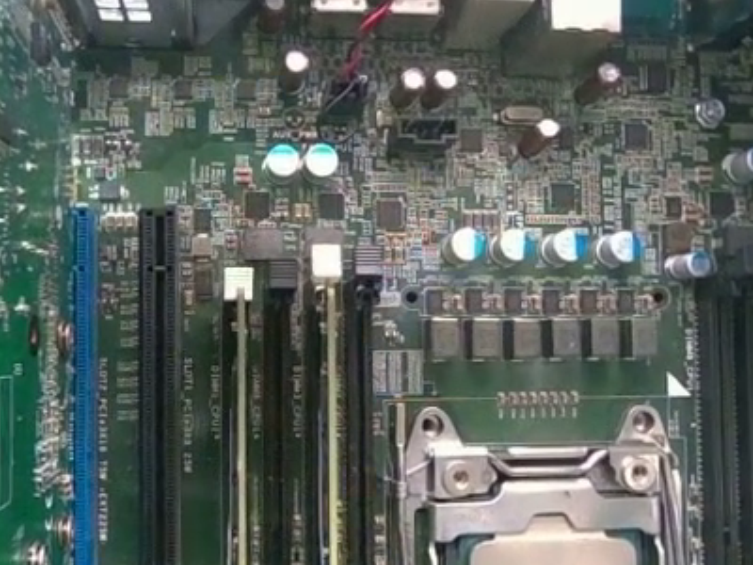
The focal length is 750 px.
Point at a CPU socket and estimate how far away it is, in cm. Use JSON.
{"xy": [541, 564], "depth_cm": 18.3}
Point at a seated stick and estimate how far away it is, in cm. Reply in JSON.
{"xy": [240, 468], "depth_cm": 17.9}
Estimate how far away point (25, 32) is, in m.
0.13
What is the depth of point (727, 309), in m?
0.19
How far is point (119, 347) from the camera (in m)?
0.18
